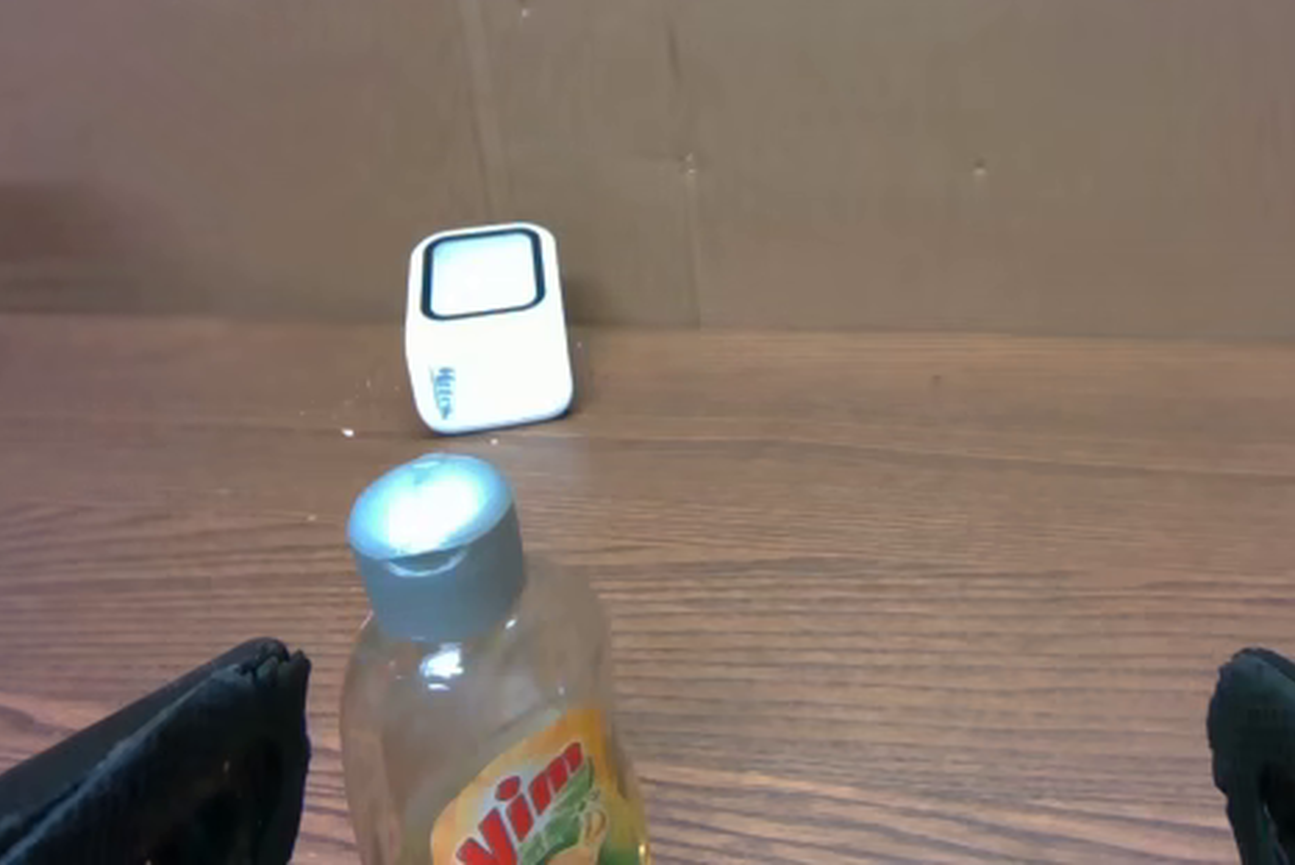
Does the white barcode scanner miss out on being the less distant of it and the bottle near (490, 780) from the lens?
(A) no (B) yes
B
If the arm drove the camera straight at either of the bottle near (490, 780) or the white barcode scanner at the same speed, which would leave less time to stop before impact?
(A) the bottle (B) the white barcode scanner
A
